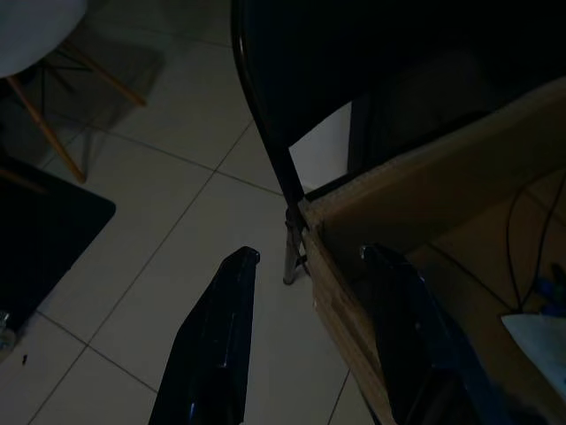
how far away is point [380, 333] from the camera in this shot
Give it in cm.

~9.1 cm.

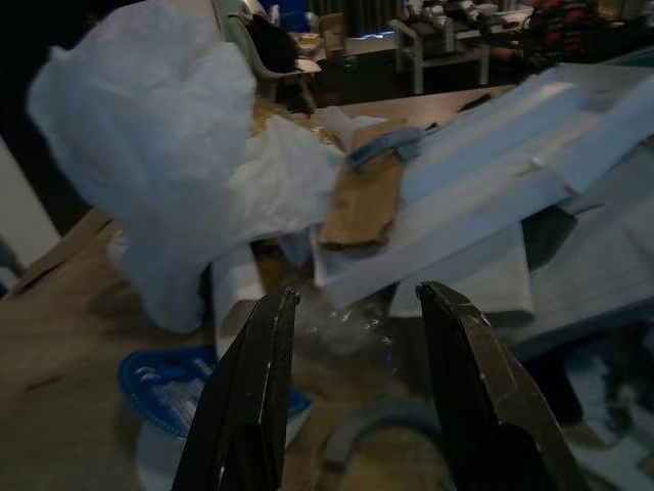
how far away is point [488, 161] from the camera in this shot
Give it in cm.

~22.5 cm.

